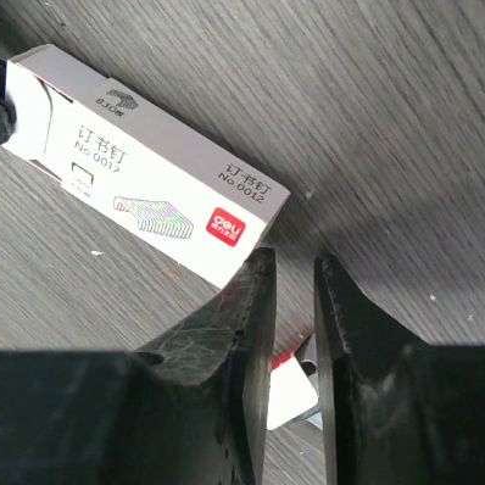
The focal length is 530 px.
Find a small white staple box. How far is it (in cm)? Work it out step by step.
Location: (128, 159)
Opposite edges: (6, 81), (258, 241)
Size in pixels = √((258 - 6)² + (241 - 81)²) = 299 px
Actual size ≈ 7.3 cm
Distance = focal length · actual size / size in pixels = 530 · 7.3 / 299 = 12.9 cm
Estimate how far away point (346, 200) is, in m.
0.13
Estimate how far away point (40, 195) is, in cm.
17.1
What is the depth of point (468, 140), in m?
0.12
